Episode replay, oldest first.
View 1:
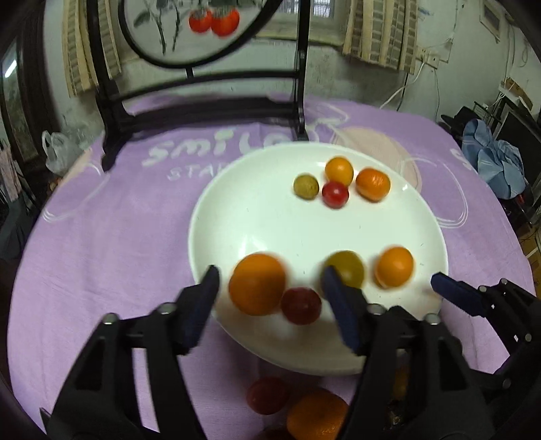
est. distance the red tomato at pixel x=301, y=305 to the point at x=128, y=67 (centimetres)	113.9
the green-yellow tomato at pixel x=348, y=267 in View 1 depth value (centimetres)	14.7
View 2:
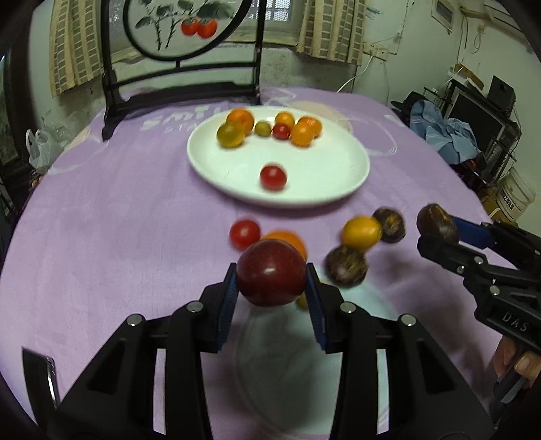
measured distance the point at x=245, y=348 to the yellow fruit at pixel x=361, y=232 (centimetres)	14.6
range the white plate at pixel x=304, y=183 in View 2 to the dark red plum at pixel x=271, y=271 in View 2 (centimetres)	18.3
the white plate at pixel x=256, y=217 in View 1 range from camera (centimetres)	21.6
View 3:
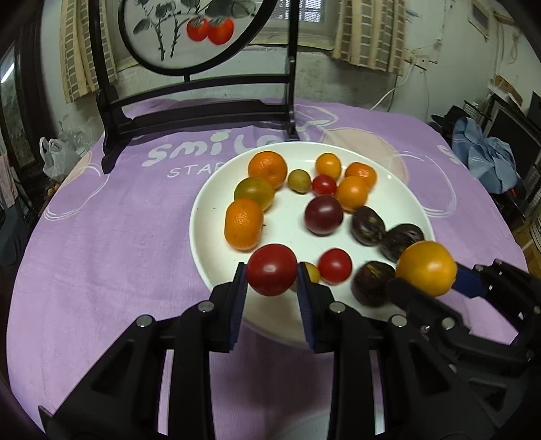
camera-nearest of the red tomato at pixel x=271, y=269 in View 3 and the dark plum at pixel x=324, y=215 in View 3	red tomato
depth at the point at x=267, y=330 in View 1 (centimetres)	14.0
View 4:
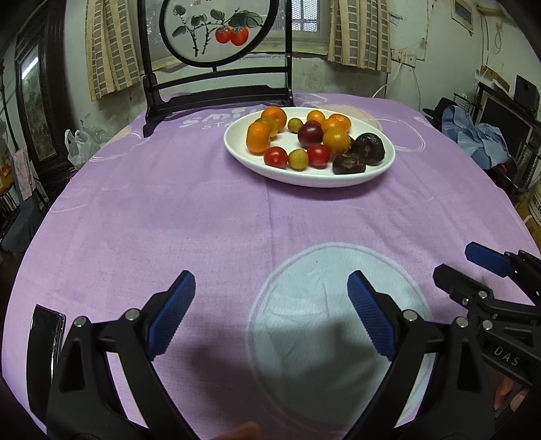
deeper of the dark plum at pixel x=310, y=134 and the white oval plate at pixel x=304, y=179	dark plum
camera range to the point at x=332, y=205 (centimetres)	22.2
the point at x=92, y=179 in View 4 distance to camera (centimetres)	26.5
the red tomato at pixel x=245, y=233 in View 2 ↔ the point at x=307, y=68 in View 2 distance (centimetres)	108.9
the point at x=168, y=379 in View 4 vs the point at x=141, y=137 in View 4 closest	point at x=168, y=379 in View 4
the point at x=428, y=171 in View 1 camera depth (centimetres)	27.1
